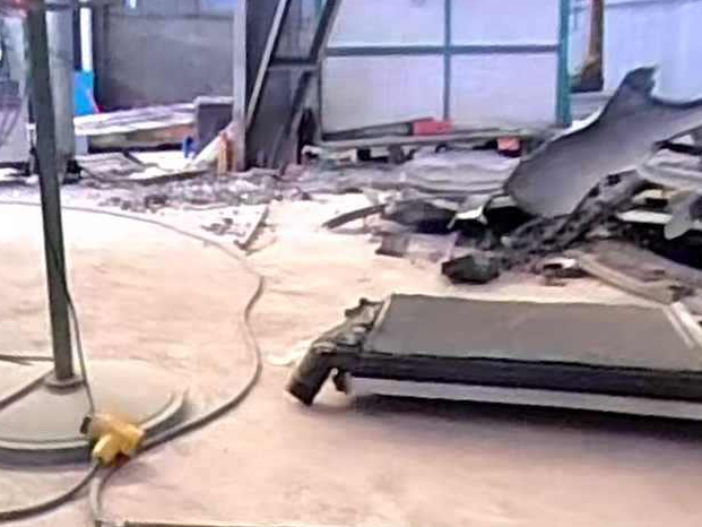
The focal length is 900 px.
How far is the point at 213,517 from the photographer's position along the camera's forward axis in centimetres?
131.1

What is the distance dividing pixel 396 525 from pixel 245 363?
0.81 metres

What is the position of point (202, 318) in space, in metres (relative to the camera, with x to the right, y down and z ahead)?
(-0.412, 0.153, 2.478)

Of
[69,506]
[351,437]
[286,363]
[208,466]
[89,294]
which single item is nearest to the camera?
[69,506]

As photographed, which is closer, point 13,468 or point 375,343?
point 13,468

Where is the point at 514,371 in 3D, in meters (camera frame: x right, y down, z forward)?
(0.282, 0.188, 1.641)

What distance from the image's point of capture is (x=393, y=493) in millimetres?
1402

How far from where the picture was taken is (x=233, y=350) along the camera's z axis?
7.104ft

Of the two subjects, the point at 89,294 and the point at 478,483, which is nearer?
the point at 478,483

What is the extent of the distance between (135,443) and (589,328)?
3.224 ft

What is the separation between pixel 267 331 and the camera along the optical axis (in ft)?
7.61

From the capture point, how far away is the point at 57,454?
144.9 cm

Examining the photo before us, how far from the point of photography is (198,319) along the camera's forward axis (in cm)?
247.2

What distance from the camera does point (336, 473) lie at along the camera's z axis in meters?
1.46

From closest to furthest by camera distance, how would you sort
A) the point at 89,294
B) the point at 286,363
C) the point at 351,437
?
1. the point at 351,437
2. the point at 286,363
3. the point at 89,294

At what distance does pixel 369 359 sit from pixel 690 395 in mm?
551

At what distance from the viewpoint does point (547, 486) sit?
1.45m

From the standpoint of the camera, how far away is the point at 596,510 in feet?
4.54

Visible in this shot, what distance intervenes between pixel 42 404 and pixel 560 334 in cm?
104.2

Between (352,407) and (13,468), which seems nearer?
(13,468)

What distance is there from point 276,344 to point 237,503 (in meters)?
0.87

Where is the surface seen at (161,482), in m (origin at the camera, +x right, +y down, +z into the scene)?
(-0.304, 0.350, 1.430)

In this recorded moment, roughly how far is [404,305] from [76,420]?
825mm
